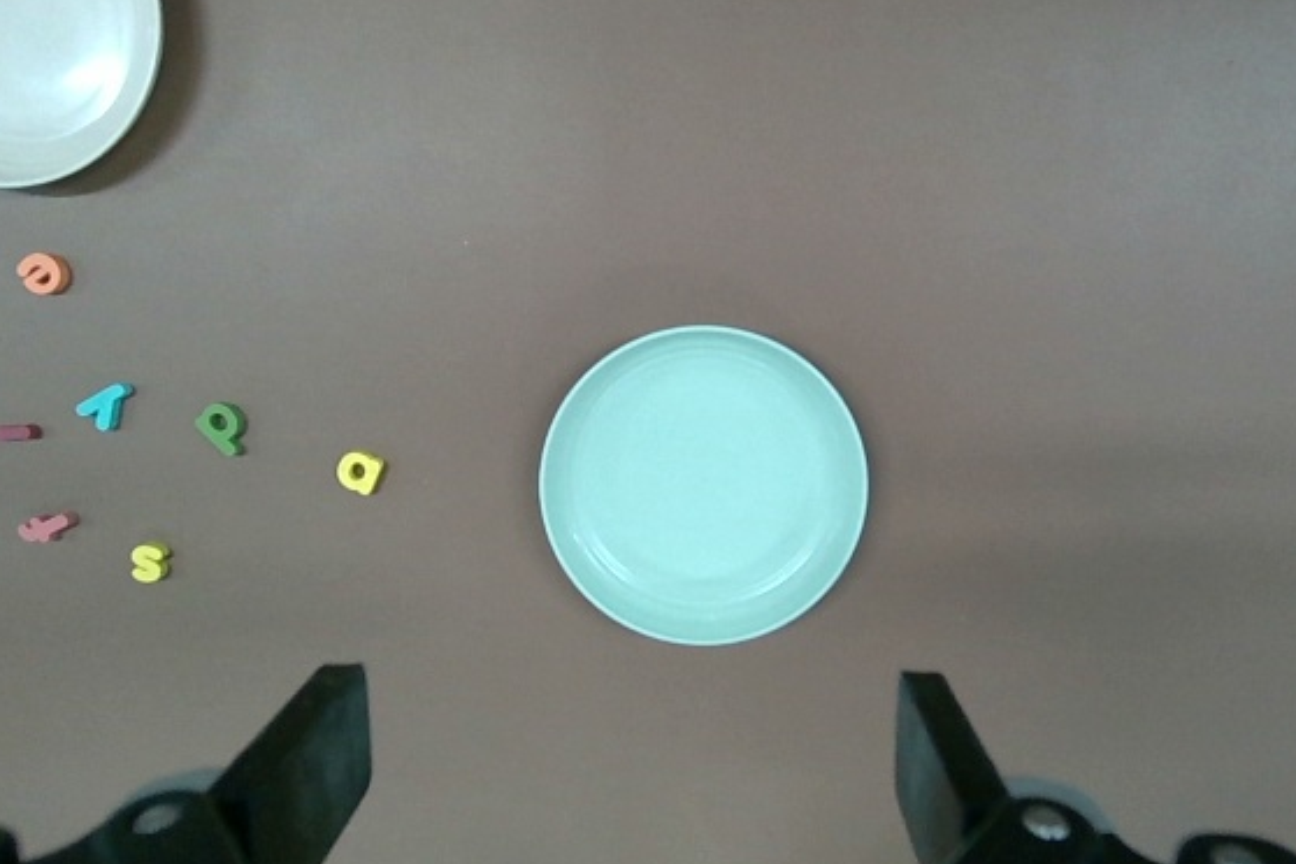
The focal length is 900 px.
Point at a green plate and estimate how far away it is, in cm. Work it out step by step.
Location: (704, 486)
Opposite edges: (539, 469), (867, 502)
Size in the image = √((867 - 539)² + (502 - 469)²) = 330 px
Real size ≈ 20.0 cm
Depth = focal length × real size / size in the image = 900 × 20.0 / 330 = 54.5 cm
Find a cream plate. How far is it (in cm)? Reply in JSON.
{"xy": [42, 12], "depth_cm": 53.6}
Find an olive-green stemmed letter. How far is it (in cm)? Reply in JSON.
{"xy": [221, 428], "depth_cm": 57.3}
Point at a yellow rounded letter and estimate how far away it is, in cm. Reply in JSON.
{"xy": [361, 474], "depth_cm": 57.3}
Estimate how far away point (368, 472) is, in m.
0.57
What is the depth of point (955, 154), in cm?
54.0
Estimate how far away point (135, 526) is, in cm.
58.2
